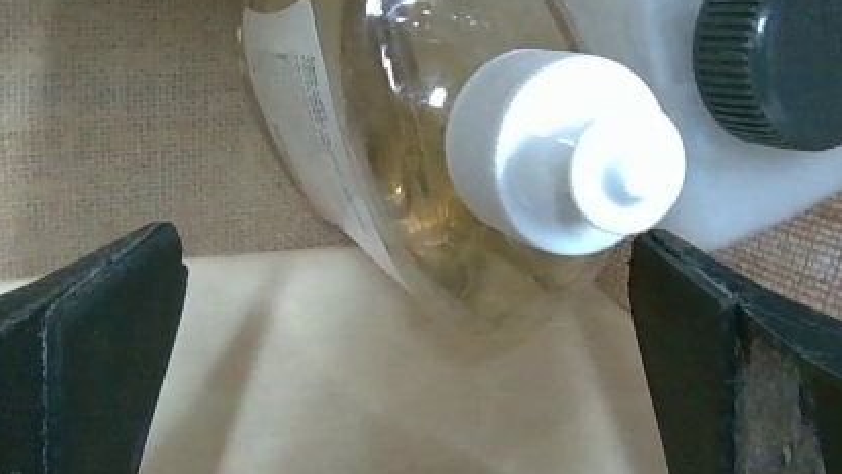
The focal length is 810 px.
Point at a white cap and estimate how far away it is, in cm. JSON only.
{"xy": [554, 152], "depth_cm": 11.3}
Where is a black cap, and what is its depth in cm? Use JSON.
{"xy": [789, 43], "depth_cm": 13.3}
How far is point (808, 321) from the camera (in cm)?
9.4
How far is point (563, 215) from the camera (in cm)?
11.4
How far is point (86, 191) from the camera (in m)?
0.259
